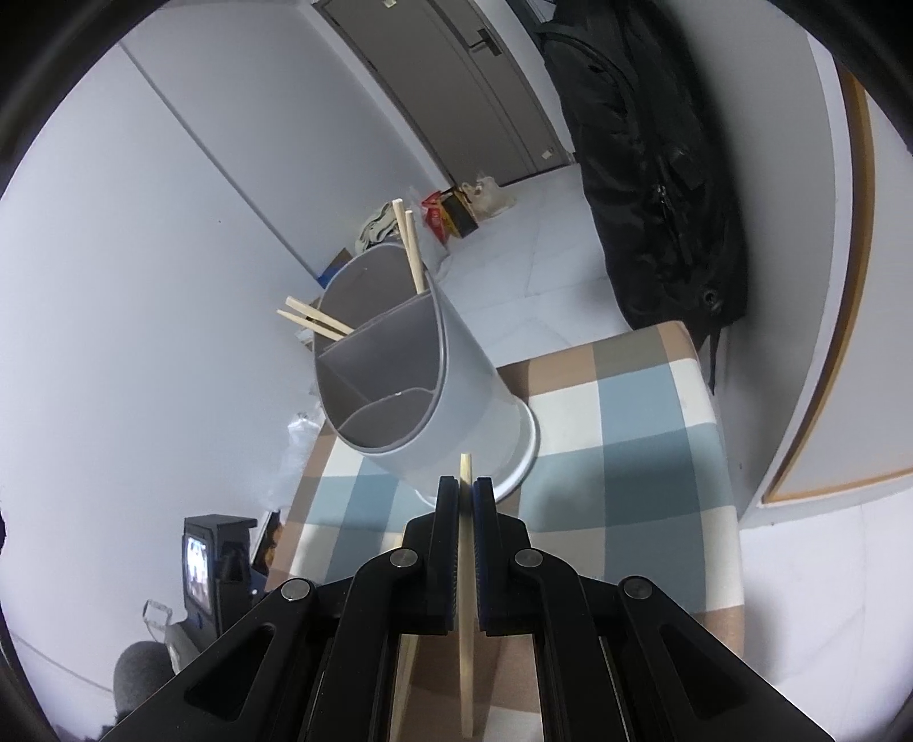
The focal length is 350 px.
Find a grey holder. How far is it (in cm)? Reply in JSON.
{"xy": [416, 369], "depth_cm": 24.4}
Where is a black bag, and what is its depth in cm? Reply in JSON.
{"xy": [657, 184], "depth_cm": 22.7}
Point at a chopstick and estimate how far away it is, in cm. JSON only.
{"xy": [293, 302], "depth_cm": 22.6}
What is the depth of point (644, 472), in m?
0.218
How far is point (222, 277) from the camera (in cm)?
93.1
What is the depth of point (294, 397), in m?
1.191
